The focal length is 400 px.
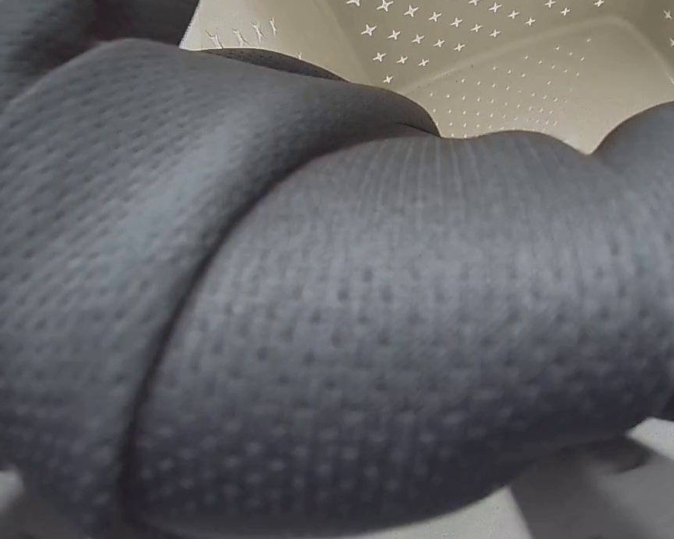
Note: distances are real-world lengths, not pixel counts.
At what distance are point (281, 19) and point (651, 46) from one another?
0.38m

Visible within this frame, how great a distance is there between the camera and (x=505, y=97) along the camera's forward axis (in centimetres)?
36.4

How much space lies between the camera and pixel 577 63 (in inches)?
13.44

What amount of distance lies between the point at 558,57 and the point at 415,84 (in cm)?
15.4

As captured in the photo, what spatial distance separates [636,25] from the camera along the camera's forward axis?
0.31m

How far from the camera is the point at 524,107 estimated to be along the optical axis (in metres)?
0.36

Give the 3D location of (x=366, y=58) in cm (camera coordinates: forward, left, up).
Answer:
(33.8, -3.1, 19.2)

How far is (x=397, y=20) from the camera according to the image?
0.30 meters

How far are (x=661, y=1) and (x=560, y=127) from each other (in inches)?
6.28

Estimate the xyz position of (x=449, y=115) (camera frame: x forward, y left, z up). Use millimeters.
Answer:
(383, -118, 151)

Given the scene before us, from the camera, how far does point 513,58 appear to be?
1.174 feet

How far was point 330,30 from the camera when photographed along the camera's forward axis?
28.3 cm

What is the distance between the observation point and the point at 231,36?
0.17 m

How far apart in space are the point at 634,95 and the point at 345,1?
0.30m

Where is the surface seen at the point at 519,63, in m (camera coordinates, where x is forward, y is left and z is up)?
(0.357, -0.192, 0.199)

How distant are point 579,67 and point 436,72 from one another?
0.493ft

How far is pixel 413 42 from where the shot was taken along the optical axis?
329mm
